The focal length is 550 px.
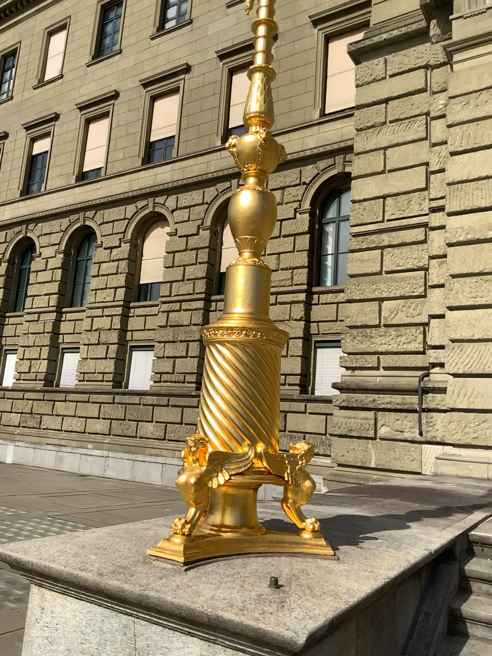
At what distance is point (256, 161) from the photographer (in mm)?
2746

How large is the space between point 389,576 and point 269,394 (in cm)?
87

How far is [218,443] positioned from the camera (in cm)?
235

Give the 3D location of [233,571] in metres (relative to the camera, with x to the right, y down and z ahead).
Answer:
(-0.04, 0.92, 2.00)

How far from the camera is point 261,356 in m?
2.50

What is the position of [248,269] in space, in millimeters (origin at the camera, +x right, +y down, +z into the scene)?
(17, -249, 2613)

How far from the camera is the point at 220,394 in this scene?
241cm

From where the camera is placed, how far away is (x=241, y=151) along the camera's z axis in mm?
2766

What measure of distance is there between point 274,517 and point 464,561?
1550 mm

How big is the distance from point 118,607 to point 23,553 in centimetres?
52

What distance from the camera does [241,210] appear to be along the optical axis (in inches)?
106

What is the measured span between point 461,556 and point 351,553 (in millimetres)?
1351

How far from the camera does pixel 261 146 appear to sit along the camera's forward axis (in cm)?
275

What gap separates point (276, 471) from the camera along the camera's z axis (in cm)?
244

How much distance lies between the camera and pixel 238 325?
2504 millimetres

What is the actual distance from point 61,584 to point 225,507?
700 millimetres

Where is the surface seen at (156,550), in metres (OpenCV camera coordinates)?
(-0.35, 0.90, 2.13)

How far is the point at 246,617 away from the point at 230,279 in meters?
1.49
